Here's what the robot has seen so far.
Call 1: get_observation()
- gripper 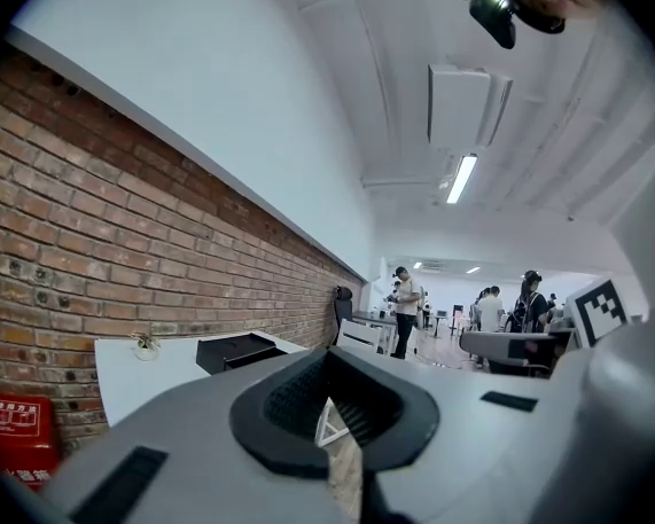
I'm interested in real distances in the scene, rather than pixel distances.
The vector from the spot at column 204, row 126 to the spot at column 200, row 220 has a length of 36.4 cm.
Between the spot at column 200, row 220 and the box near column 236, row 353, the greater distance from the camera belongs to the spot at column 200, row 220.
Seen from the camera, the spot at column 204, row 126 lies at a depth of 42.3 cm.
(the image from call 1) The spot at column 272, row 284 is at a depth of 107.3 cm.
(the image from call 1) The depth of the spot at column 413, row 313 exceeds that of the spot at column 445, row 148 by 111.8 cm.
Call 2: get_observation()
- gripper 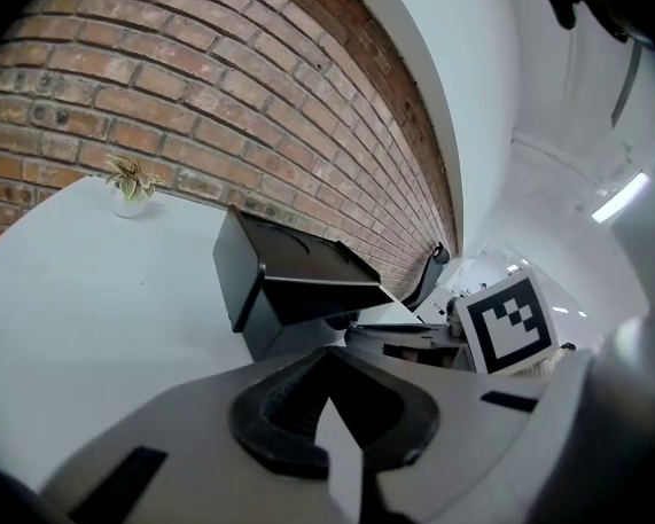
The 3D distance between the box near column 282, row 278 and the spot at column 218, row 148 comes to 35.6 cm.
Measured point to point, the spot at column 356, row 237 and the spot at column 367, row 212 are 12.3 cm apart.
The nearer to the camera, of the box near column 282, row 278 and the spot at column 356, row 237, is the box near column 282, row 278.
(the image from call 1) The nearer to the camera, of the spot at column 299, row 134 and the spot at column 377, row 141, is the spot at column 299, row 134.
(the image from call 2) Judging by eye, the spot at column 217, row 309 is 16.1 cm from the camera.
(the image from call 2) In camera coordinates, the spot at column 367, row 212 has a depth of 70.8 cm.
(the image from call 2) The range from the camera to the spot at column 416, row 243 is 125.8 cm.
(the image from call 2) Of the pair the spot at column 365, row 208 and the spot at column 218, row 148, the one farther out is the spot at column 365, row 208.
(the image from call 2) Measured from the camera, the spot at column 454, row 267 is 269.1 cm away.
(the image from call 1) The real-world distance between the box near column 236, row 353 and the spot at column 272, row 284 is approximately 63.7 cm.
